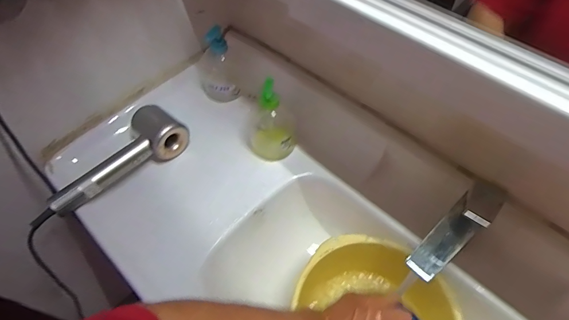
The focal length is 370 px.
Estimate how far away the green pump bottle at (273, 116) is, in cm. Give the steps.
Endpoints: (272, 78), (257, 156)
Real span: about 13.9 cm
Span in pixels = sqrt((272 - 257)^2 + (156 - 78)^2) = 79 px
Distance = focal length * real span / span in pixels = 370 * 13.9 / 79 = 65.1 cm
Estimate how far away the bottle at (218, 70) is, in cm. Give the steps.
Endpoints: (211, 27), (231, 101)
Real span: about 15.3 cm
Span in pixels = sqrt((231 - 211)^2 + (101 - 27)^2) = 77 px
Distance = focal length * real span / span in pixels = 370 * 15.3 / 77 = 73.5 cm
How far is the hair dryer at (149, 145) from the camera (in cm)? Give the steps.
Endpoints: (36, 226), (157, 106)
Real span: about 30.9 cm
Span in pixels = sqrt((157 - 36)^2 + (226 - 106)^2) = 170 px
Distance = focal length * real span / span in pixels = 370 * 30.9 / 170 = 67.3 cm
